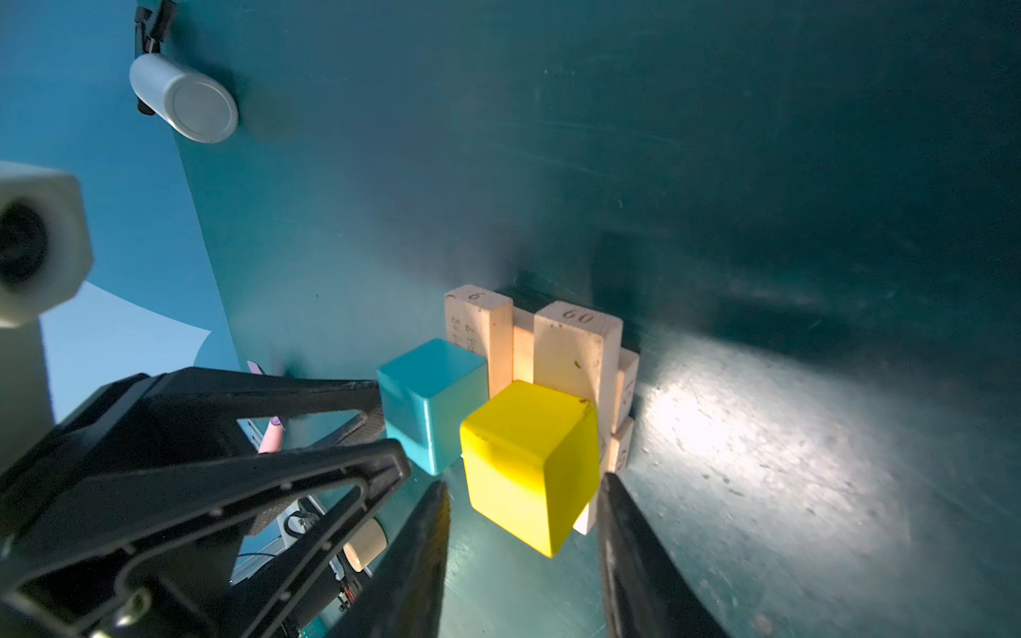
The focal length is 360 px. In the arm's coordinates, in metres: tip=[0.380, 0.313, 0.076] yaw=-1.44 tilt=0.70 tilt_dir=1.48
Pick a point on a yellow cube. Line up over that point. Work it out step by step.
Yellow cube: at (529, 437)
Where the gripper would land: (514, 492)
Offset right in the picture ≈ 0.001 m
Offset up in the picture ≈ 0.012 m
Picture right, in the arm's axes = (cos(yaw), sin(yaw)) = (cos(-1.44), sin(-1.44)) = (0.130, -0.991)
Picture up, in the arm's axes = (-sin(yaw), cos(yaw)) = (0.991, 0.130)
Move = offset right × picture right + offset up × picture up = 0.001 × (0.130, -0.991) + 0.012 × (0.991, 0.130) = (0.012, 0.001) m
Goal = tip + move = (0.380, 0.313) + (0.012, 0.001) = (0.392, 0.314) m
Distance to move = √(0.012² + 0.001²) = 0.012 m
Lined up before moving (within 0.02 m)? 0.012 < 0.02, so yes
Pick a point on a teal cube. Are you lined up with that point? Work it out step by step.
Teal cube: at (434, 384)
Where the gripper would land: (514, 492)
Offset right in the picture ≈ -0.040 m
Offset up in the picture ≈ 0.011 m
Picture right, in the arm's axes = (cos(yaw), sin(yaw)) = (cos(-1.44), sin(-1.44)) = (0.130, -0.991)
Picture up, in the arm's axes = (-sin(yaw), cos(yaw)) = (0.991, 0.130)
Move = offset right × picture right + offset up × picture up = -0.040 × (0.130, -0.991) + 0.011 × (0.991, 0.130) = (0.006, 0.041) m
Goal = tip + move = (0.380, 0.313) + (0.006, 0.041) = (0.386, 0.354) m
Distance to move = √(0.006² + 0.041²) = 0.041 m
Lined up (within 0.02 m)? 0.041 ≥ 0.02, so no
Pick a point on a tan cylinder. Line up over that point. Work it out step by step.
Tan cylinder: at (367, 543)
Where the gripper would land: (514, 492)
Offset right in the picture ≈ -0.214 m
Offset up in the picture ≈ -0.238 m
Picture right, in the arm's axes = (cos(yaw), sin(yaw)) = (cos(-1.44), sin(-1.44)) = (0.130, -0.991)
Picture up, in the arm's axes = (-sin(yaw), cos(yaw)) = (0.991, 0.130)
Move = offset right × picture right + offset up × picture up = -0.214 × (0.130, -0.991) + (-0.238) × (0.991, 0.130) = (-0.264, 0.181) m
Goal = tip + move = (0.380, 0.313) + (-0.264, 0.181) = (0.116, 0.494) m
Distance to move = √((-0.264)² + 0.181²) = 0.320 m
Lined up before moving (within 0.02 m)? 0.320 ≥ 0.02, so no
